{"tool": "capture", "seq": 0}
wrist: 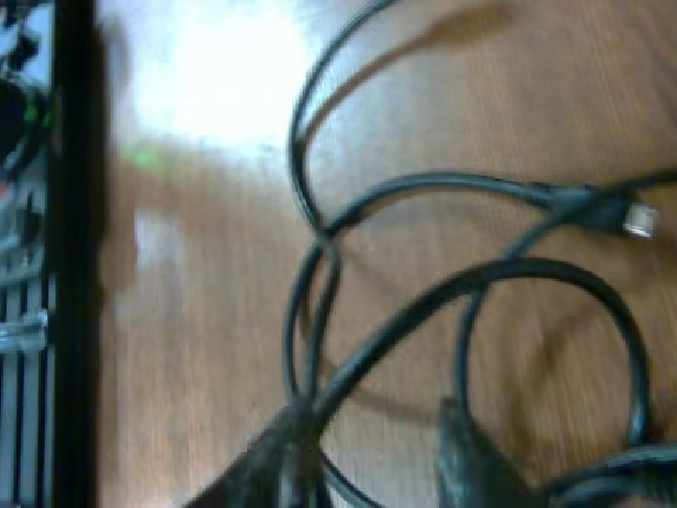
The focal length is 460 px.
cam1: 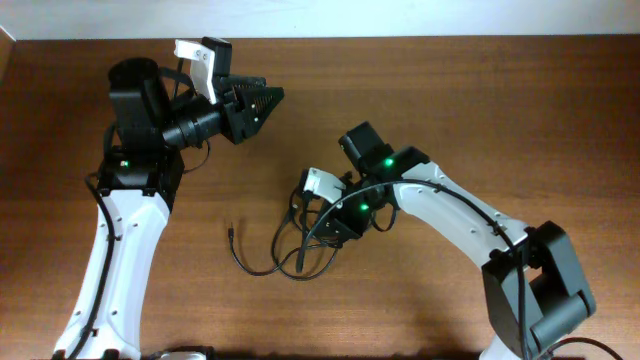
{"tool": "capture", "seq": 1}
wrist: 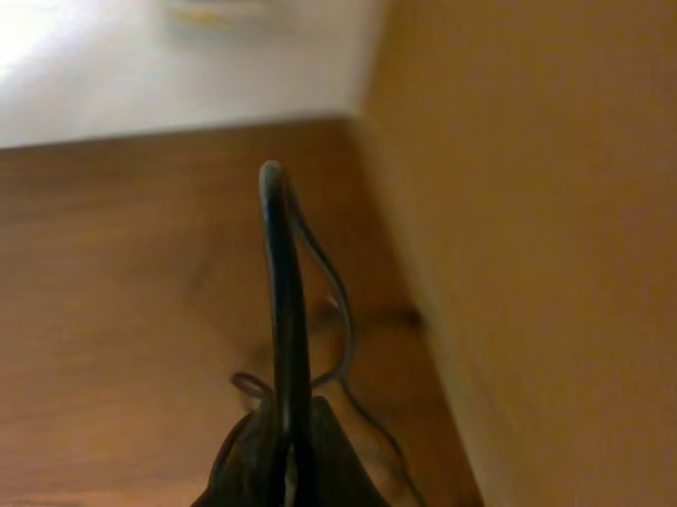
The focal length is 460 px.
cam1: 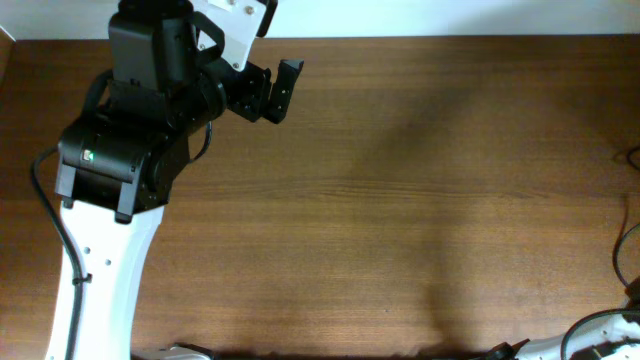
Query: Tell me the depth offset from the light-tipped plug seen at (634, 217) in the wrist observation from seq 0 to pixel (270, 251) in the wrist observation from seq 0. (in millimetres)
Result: 86 mm
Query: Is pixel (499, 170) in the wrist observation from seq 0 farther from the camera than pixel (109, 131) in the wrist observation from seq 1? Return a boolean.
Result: false
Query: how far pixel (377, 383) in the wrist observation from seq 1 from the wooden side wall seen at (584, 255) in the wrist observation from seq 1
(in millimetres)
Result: 262 mm
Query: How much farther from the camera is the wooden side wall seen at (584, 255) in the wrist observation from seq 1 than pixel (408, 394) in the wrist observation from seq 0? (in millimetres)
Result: 117 mm
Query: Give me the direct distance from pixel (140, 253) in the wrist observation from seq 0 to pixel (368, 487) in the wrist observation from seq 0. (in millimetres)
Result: 186 mm
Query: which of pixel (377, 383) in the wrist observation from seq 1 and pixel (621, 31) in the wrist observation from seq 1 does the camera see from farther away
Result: pixel (377, 383) in the wrist observation from seq 1
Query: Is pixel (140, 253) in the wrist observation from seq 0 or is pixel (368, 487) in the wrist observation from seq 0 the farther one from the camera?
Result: pixel (140, 253) in the wrist observation from seq 0
